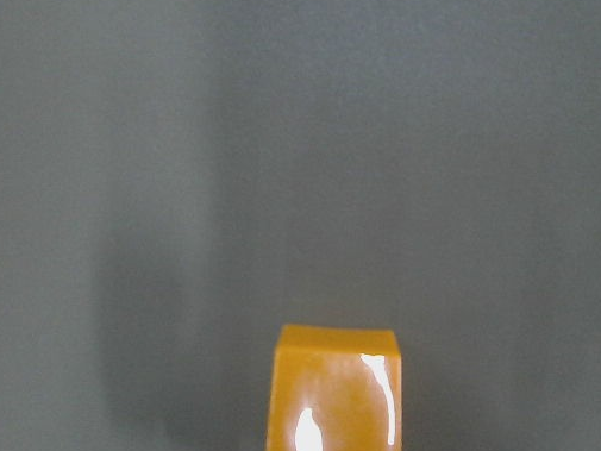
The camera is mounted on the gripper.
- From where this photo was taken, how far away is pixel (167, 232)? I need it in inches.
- ~6.0 inches
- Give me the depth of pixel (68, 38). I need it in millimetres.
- ~147 millimetres
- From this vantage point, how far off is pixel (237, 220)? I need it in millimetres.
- ~150 millimetres
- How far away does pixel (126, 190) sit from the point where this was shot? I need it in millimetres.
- ~151 millimetres
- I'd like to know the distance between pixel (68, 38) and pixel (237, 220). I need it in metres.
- ~0.066 metres
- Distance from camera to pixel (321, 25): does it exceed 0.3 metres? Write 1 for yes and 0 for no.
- 0
